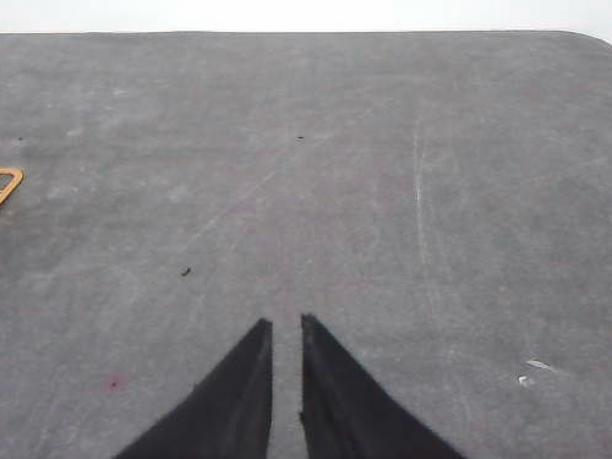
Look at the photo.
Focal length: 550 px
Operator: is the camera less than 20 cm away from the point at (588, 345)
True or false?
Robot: false
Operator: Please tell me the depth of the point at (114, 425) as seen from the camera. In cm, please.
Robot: 23.1
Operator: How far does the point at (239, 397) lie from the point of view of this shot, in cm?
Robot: 8.9
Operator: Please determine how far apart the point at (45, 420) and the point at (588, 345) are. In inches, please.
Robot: 9.8
